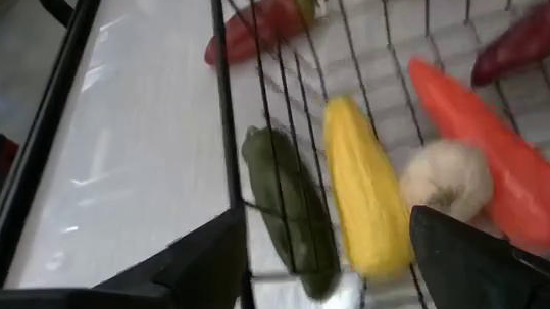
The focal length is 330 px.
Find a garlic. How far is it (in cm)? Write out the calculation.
Pixel: (446, 177)
Edge pixels: (404, 169), (493, 189)
Span in the image = √((493 − 404)² + (189 − 169)²) = 91 px
Real span ≈ 4.5 cm
Distance from the camera = focal length × real span ÷ span in the image = 330 × 4.5 ÷ 91 = 16.3 cm
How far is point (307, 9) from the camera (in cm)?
31.6
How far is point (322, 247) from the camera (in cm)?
20.4
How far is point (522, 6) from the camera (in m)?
0.265
